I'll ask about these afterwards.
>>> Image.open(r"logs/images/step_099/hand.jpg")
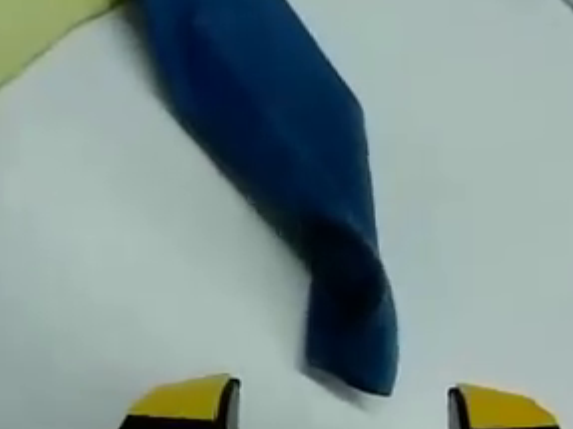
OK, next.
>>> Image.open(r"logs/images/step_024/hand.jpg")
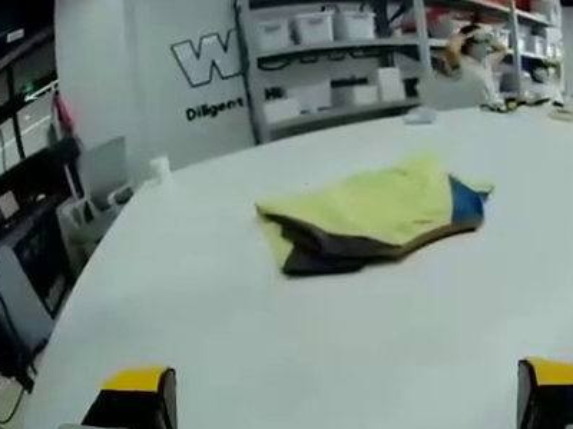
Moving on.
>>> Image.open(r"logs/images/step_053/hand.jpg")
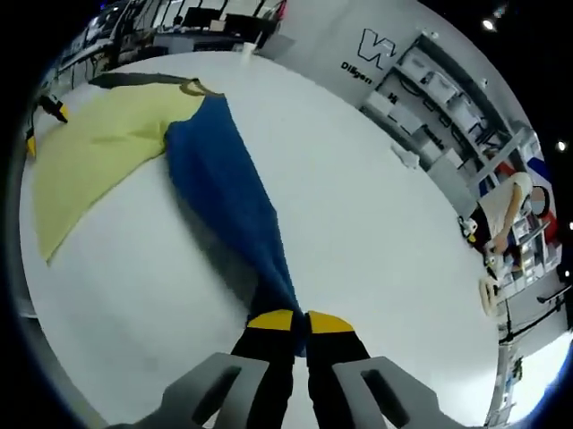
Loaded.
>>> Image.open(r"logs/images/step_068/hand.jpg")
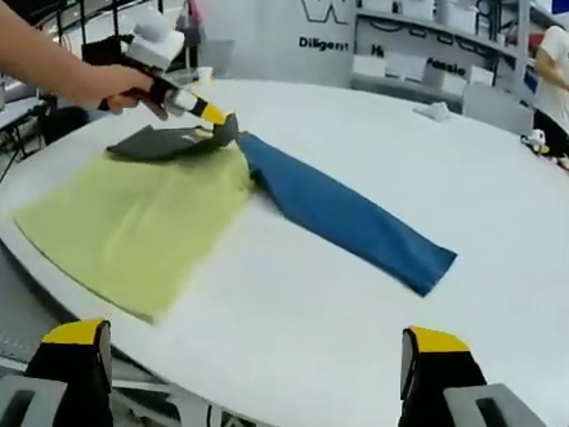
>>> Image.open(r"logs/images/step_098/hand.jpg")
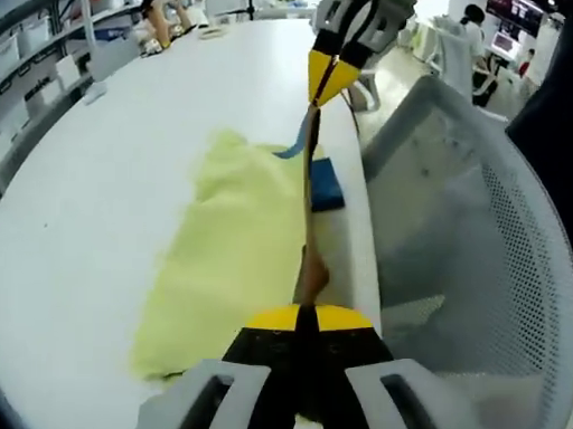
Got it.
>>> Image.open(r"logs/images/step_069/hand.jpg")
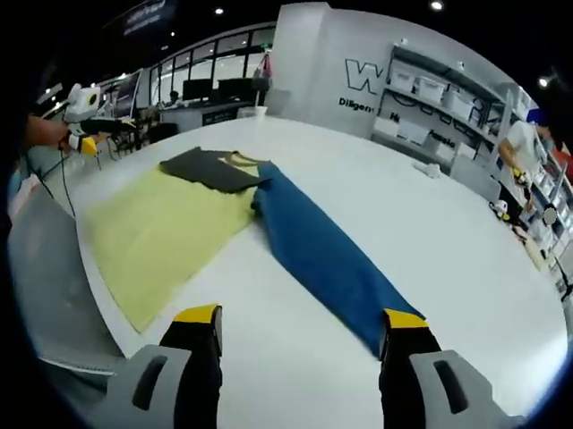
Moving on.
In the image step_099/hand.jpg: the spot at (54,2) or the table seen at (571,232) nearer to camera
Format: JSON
{"value": "spot at (54,2)"}
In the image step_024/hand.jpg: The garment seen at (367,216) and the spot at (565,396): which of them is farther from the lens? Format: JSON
{"value": "garment seen at (367,216)"}
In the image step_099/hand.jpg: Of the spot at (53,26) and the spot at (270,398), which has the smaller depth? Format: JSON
{"value": "spot at (270,398)"}
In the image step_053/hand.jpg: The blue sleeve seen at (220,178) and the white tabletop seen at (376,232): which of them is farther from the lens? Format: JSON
{"value": "white tabletop"}
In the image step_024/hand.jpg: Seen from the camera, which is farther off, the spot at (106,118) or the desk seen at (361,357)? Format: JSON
{"value": "spot at (106,118)"}
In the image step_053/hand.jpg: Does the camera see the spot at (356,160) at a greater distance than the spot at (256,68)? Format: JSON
{"value": false}
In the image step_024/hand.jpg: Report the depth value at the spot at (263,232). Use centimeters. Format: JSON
{"value_cm": 45.4}
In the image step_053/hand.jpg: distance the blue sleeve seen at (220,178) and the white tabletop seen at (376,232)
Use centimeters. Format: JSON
{"value_cm": 25.1}
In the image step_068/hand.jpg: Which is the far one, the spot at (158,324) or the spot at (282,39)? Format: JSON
{"value": "spot at (282,39)"}
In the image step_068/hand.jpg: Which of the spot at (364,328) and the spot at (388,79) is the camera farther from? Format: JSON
{"value": "spot at (388,79)"}
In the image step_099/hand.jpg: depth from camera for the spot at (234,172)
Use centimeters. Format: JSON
{"value_cm": 19.4}
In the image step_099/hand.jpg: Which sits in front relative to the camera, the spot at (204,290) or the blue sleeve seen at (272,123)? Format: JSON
{"value": "spot at (204,290)"}
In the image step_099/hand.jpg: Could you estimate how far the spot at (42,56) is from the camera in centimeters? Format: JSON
{"value_cm": 19.2}
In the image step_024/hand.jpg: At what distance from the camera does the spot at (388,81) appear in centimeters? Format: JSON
{"value_cm": 234.6}
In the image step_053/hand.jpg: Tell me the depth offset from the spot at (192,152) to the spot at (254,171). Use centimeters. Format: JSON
{"value_cm": 4.2}
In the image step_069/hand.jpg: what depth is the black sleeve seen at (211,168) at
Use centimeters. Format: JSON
{"value_cm": 40.6}
